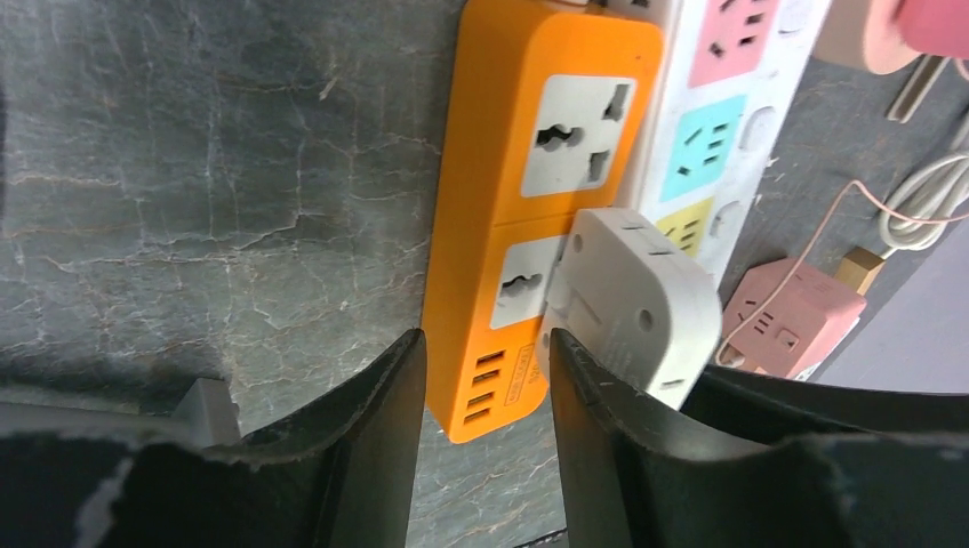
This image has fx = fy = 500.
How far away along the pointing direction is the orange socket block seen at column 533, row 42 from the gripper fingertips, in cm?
Around 3.4 cm
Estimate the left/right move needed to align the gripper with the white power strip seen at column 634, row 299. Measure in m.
0.039 m right
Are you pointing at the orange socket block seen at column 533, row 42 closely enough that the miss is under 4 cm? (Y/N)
N
